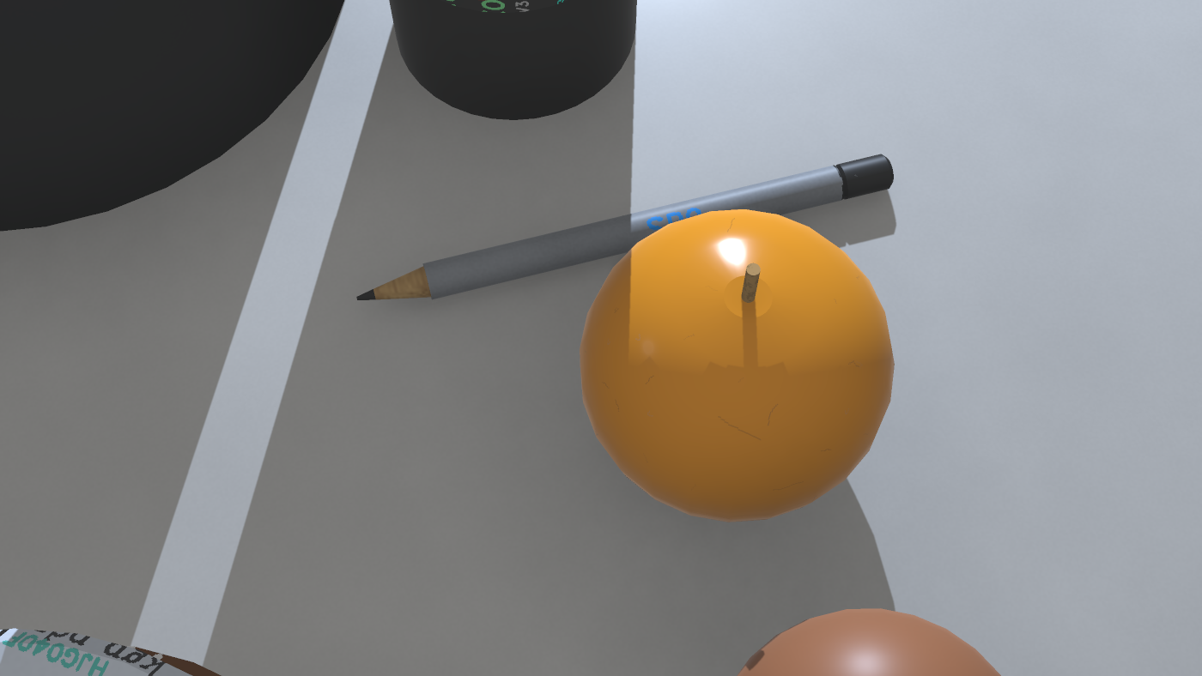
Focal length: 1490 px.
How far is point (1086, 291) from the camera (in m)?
0.336
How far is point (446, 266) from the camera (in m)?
0.329
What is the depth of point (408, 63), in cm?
36.1
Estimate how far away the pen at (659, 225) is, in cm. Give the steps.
Actual span ≈ 12.5 cm
Opposite edges: (357, 298), (892, 170)
Span in the image = √((892 - 357)² + (298 - 170)²) = 550 px
Distance from the camera = focal length × actual span / span in the image = 1490 × 12.5 / 550 = 33.9 cm
